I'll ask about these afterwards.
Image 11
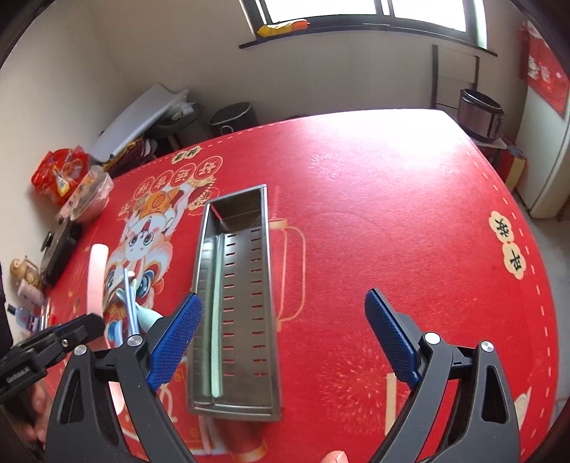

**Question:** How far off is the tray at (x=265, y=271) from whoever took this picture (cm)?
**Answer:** Roughly 22.6 cm.

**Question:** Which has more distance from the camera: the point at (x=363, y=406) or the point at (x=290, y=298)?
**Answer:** The point at (x=290, y=298) is deeper.

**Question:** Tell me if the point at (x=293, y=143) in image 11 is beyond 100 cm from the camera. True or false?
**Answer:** false

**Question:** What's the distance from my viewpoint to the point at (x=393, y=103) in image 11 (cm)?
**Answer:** It's roughly 97.8 cm from the lens.

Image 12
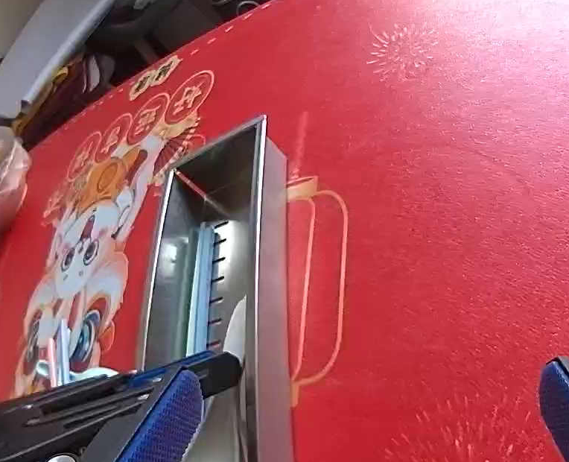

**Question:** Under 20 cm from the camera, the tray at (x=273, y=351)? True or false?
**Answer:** false

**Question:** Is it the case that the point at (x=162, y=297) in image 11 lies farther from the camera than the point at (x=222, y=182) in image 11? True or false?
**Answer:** false

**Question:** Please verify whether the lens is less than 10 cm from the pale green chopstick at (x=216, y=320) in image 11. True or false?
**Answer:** false

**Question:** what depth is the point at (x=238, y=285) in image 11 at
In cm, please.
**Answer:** The depth is 26.9 cm.

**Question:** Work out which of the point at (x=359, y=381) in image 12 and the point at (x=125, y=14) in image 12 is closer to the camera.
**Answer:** The point at (x=359, y=381) in image 12, I think.

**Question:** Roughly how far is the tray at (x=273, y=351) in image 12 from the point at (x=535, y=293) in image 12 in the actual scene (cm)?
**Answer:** approx 13.9 cm

